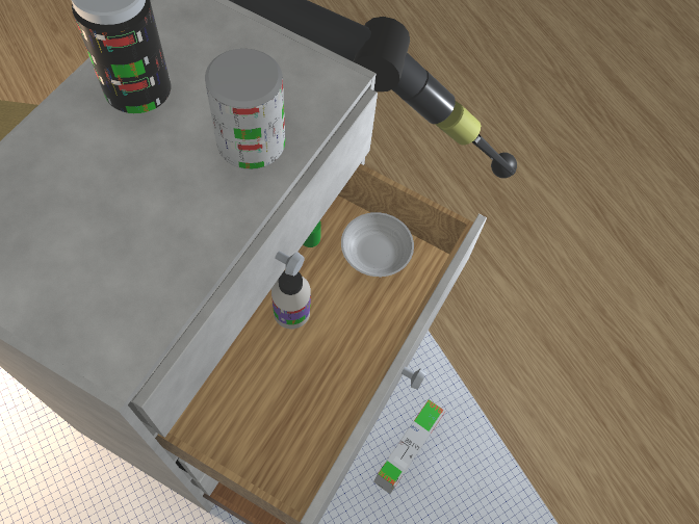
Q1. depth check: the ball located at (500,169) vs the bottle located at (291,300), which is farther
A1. I think the ball.

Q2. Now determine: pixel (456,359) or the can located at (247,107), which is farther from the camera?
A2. Pixel (456,359) is farther.

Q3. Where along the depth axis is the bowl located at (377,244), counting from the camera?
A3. The bowl located at (377,244) sits about 101.9 centimetres away.

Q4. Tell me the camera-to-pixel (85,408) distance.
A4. Estimated at 78.9 centimetres.

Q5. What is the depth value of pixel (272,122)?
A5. About 70.4 centimetres.

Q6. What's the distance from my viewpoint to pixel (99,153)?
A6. It's roughly 76.0 centimetres from the lens.

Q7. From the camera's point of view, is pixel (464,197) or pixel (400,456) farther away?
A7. Pixel (464,197) lies farther out.

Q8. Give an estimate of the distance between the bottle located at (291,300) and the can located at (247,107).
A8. They're about 29.5 centimetres apart.

